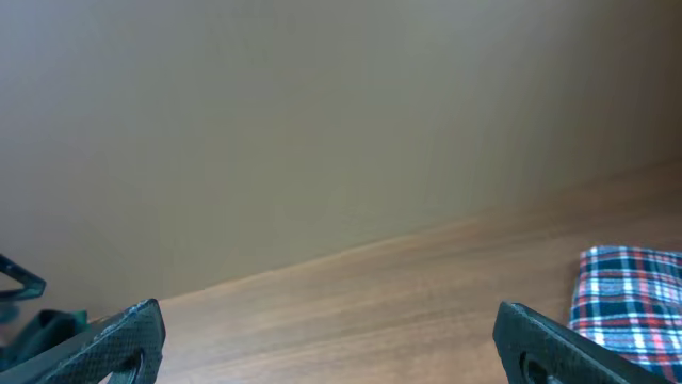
Prompt: fingers to the plaid shirt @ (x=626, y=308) how far
(A) 0.651 metres (B) 0.349 metres
Response: B

